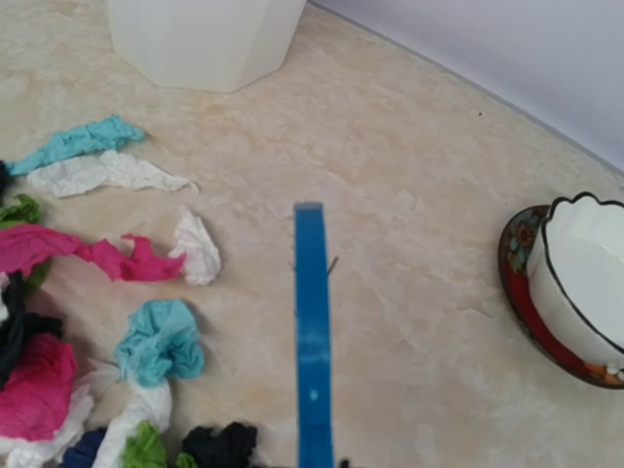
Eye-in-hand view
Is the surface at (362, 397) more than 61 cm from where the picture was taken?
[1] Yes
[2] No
2
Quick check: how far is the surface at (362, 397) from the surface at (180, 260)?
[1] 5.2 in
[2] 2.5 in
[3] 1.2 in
1
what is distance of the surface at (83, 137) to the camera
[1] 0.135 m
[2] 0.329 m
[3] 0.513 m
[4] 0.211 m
2
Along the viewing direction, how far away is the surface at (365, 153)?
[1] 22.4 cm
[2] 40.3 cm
2
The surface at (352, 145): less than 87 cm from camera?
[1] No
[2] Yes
2
